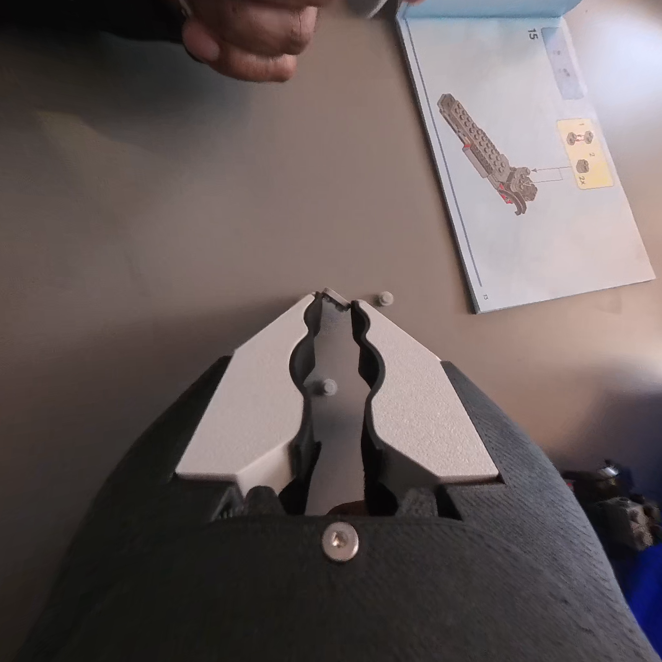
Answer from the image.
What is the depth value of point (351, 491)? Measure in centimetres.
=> 14.6
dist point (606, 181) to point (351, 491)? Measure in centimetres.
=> 24.9
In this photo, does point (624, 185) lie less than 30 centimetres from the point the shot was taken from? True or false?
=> true
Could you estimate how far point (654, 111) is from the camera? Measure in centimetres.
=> 21.2
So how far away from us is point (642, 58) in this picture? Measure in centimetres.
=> 22.0
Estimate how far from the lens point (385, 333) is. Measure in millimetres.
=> 108
